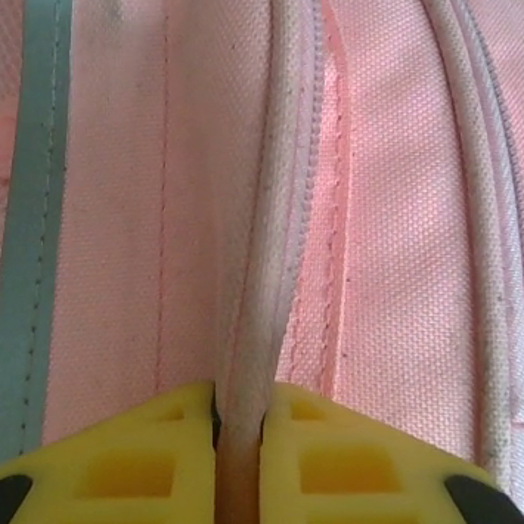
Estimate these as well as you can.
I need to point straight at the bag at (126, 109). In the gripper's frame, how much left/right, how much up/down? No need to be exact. 2 centimeters to the left, 3 centimeters up
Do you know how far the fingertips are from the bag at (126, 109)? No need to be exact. 7 centimeters
